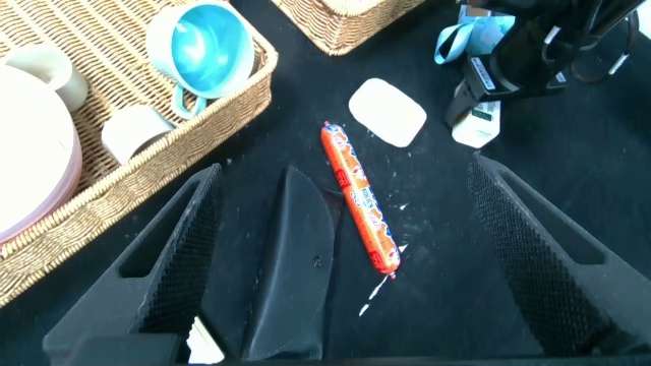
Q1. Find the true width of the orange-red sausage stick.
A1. Somewhere near 2.7 centimeters.

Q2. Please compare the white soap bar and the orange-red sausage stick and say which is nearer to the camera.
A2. Going with the orange-red sausage stick.

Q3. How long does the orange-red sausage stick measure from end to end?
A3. It's 17.1 centimeters long.

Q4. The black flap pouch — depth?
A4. It's about 28.0 centimeters away.

